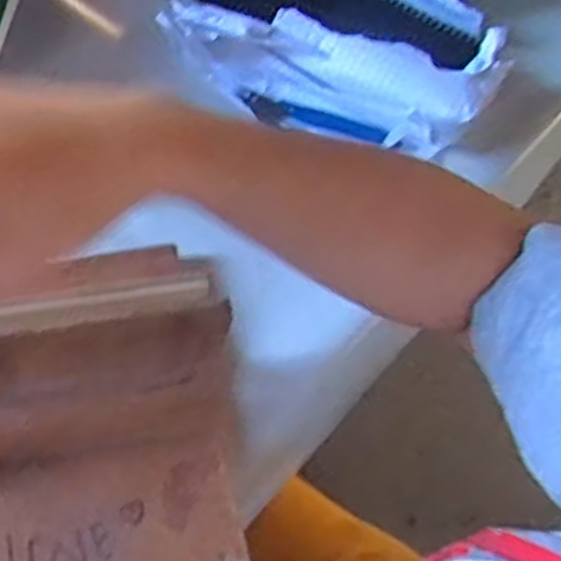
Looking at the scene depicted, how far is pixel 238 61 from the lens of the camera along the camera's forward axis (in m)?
0.604

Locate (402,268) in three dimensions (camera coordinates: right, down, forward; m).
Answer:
(0.050, -0.007, 0.366)

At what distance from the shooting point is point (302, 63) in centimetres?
61.6

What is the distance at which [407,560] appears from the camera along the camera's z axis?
65.2cm

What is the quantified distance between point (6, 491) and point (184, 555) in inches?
3.77

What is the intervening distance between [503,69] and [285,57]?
6.24 inches

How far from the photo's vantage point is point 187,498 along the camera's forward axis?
17.92 inches

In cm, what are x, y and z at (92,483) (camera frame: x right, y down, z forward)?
(-10.0, 10.4, 44.5)

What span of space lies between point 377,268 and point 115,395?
0.151 meters

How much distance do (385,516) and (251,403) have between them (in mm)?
835

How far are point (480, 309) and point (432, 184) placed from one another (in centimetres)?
5.7

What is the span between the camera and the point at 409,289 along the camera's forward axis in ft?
1.229

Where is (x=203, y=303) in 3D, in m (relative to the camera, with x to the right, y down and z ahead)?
(-0.037, 0.010, 0.389)

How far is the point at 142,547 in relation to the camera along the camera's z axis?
436mm

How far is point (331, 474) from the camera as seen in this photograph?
132.4 centimetres

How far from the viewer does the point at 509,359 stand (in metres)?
0.359

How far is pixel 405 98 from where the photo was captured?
0.590 metres
